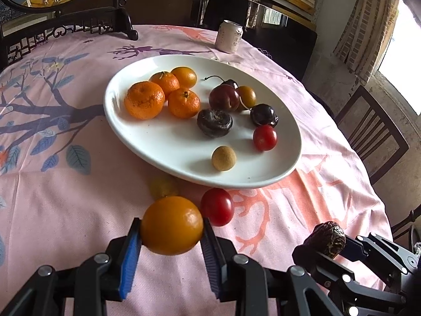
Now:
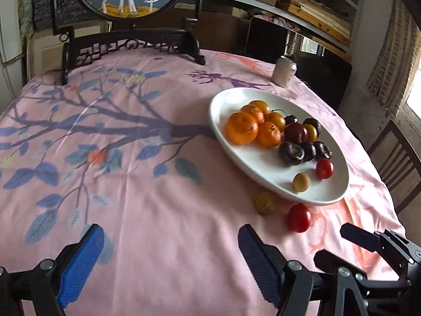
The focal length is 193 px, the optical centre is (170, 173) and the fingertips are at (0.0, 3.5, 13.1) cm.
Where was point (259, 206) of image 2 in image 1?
[155, 195]
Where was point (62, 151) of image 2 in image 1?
out of view
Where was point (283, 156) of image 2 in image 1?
[202, 127]
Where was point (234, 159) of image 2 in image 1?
[121, 138]
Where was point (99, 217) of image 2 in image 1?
out of view
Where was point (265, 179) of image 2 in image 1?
[155, 160]
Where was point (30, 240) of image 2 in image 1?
out of view
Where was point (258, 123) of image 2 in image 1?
[167, 91]
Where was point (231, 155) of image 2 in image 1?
[118, 135]
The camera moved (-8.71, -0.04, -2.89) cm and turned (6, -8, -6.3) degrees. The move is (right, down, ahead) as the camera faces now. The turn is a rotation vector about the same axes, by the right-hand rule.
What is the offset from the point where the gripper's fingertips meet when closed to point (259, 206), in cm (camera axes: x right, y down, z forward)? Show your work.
Match in image 1: (155, 195)
Lens distortion: too large to triangulate
Depth ≈ 18.6 cm
Right of the camera ≈ 9.5 cm
Down from the camera ≈ 3.5 cm
Offset = (right, down, depth) − fingertips = (9.5, 3.5, 18.6) − (0.0, 3.5, 13.1) = (9.5, 0.0, 5.5) cm
Between the fingers? no
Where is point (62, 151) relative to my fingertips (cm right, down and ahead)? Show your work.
Match in image 1: out of view, so can't triangulate
Depth ≈ 22.5 cm
Right of the camera ≈ -14.2 cm
Down from the camera ≈ -2.8 cm
Offset = (right, down, depth) − fingertips = (-14.2, -2.8, 22.5) − (0.0, 3.5, 13.1) = (-14.2, -6.3, 9.4) cm
Between the fingers? no
